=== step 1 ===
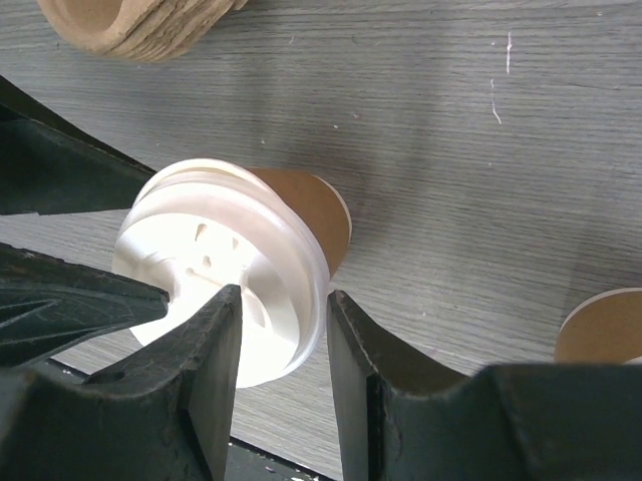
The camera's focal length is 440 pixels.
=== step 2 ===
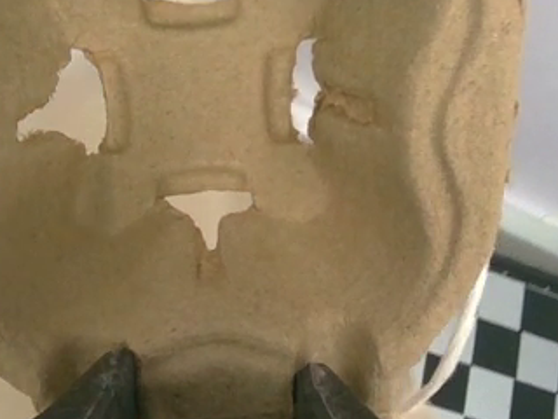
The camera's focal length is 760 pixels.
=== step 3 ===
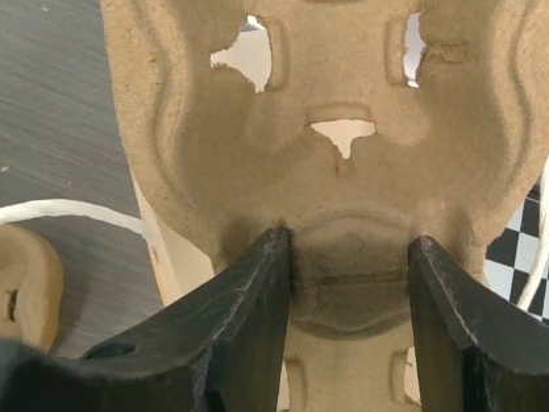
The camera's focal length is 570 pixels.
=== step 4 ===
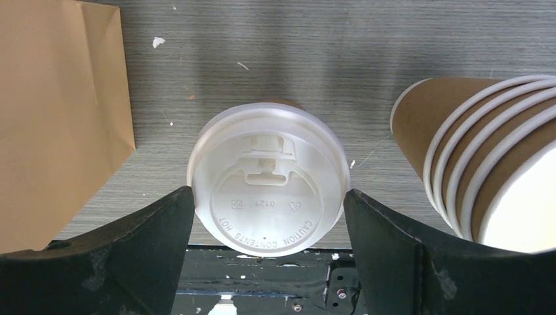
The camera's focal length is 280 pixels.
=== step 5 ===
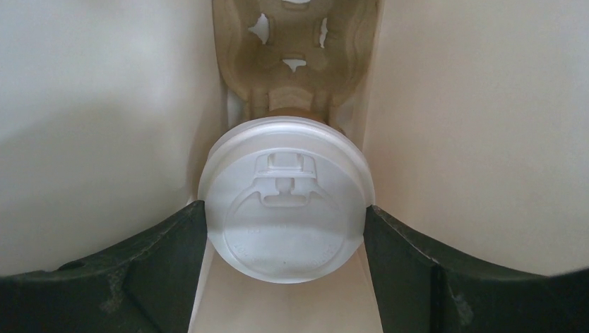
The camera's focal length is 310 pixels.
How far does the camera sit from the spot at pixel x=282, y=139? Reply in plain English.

Maybe 130 mm.

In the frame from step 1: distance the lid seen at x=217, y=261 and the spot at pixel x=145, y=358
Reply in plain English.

Around 65 mm.

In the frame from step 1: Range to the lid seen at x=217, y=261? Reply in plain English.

Its depth is about 147 mm.

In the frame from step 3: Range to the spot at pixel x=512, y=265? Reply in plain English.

Its depth is about 501 mm.

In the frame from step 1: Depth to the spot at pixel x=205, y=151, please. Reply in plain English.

Roughly 264 mm from the viewpoint.

